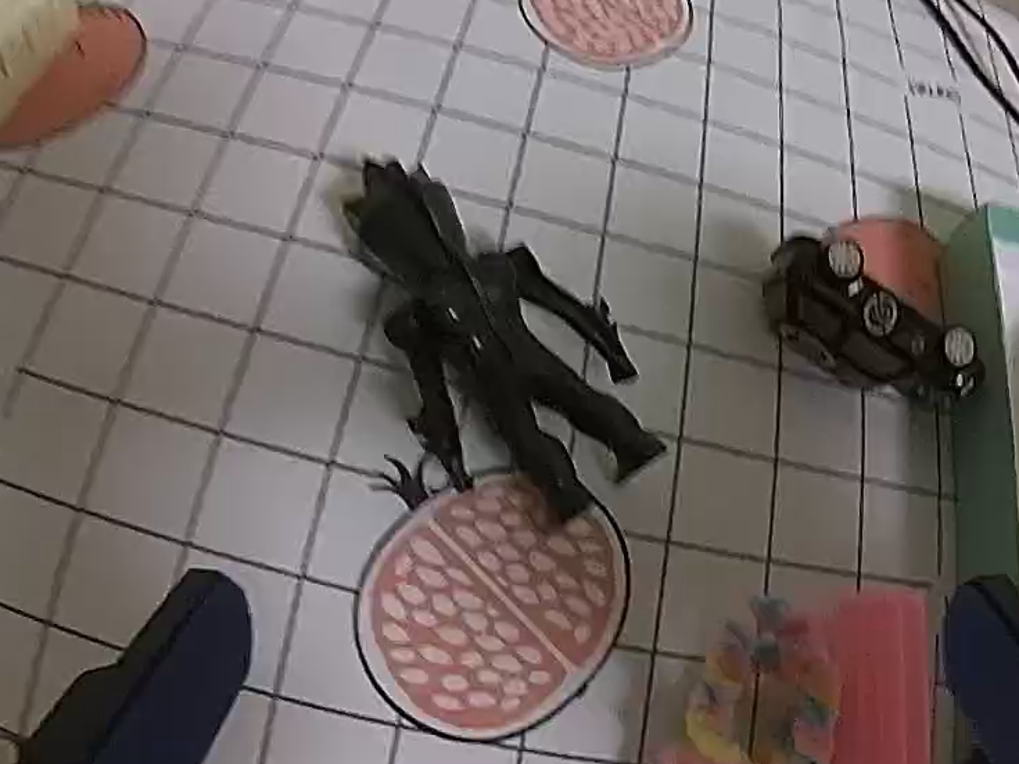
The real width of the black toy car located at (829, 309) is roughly 3.0 centimetres.
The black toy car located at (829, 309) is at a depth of 23.3 centimetres.
